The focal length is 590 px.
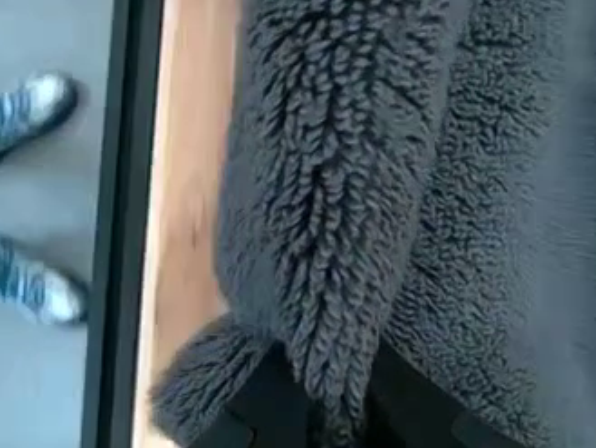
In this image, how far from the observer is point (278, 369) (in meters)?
0.083

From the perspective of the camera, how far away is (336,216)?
0.085 metres

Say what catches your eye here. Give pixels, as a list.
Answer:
- thick towel [328,169]

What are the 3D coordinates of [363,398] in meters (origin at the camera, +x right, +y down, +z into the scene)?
(0.009, 0.024, 0.080)

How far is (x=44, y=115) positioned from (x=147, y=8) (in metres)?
0.998

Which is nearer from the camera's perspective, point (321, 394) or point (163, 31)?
point (321, 394)

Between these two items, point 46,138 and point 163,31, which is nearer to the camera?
point 163,31

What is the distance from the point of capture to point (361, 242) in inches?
3.35

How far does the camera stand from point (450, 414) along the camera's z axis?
0.072 metres

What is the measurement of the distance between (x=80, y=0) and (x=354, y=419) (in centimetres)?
123.7

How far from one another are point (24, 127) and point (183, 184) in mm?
1035

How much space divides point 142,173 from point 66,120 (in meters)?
1.022

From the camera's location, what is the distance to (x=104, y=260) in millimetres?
208

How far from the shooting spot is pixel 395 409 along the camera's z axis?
73 millimetres

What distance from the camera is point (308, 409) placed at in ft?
0.240

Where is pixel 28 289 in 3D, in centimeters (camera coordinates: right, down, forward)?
(-47.5, 11.5, 100.7)

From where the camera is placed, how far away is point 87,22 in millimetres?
1139

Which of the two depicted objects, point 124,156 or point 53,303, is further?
point 53,303
